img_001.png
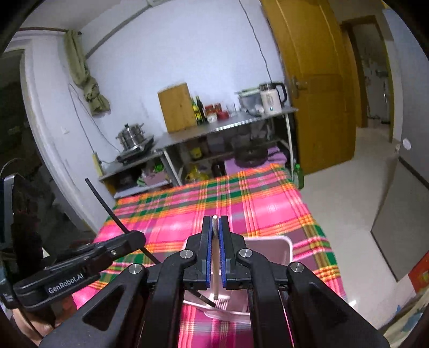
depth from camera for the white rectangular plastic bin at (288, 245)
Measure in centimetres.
18 cm
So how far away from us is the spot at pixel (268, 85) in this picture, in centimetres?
101 cm
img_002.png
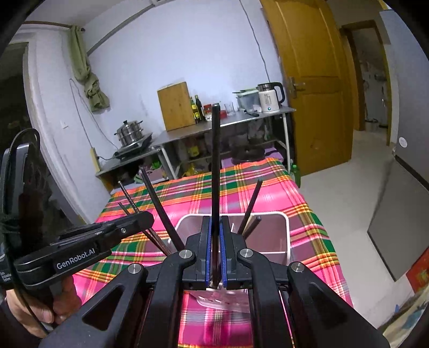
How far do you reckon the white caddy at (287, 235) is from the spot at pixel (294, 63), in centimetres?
143 cm
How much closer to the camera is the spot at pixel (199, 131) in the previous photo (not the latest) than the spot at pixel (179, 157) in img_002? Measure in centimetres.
31 cm
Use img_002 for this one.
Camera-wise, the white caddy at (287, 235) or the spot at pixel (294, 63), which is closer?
The white caddy at (287, 235)
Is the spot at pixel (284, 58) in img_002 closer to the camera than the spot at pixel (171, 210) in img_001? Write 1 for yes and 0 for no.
0
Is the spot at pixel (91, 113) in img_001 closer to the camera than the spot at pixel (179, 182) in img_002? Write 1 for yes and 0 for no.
0
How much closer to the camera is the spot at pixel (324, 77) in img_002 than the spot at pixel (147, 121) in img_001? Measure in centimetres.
53 cm
